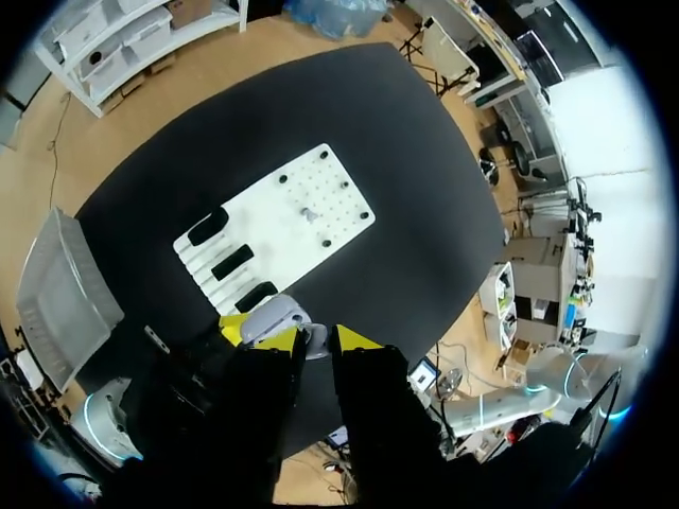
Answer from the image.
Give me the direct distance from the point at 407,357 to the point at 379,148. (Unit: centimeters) Around 43.2 cm.
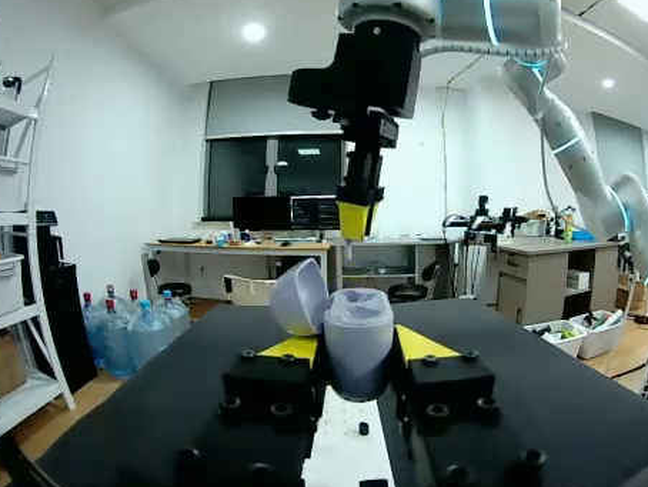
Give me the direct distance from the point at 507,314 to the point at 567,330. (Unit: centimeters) Around 47.6 cm.
